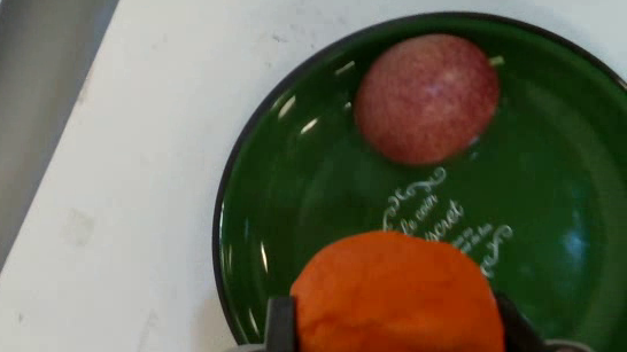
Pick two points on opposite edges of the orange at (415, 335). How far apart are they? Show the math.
Physical size ~ 4.5 cm
Edge pixels: (297, 335), (504, 335)
Apparent size = 504 - 297 = 207 px
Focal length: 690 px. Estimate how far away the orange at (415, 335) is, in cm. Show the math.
Depth = focal length * physical size / apparent size = 690 * 4.5 / 207 = 15.0 cm
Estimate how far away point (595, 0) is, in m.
0.348
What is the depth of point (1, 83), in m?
0.501
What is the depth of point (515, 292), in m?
0.353
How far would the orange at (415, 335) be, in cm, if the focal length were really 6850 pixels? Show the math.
Depth = focal length * physical size / apparent size = 6850 * 4.5 / 207 = 148.9 cm
